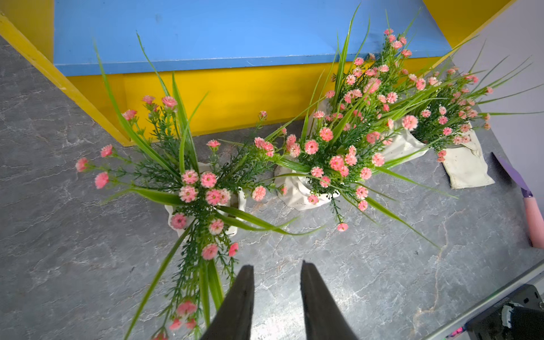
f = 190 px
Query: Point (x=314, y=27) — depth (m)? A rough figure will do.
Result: 0.24
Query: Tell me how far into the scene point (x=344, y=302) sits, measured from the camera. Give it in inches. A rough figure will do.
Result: 11
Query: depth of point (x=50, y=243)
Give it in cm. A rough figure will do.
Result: 23
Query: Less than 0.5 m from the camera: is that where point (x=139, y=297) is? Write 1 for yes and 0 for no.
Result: 1
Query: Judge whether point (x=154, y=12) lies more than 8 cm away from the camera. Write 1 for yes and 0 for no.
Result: 1
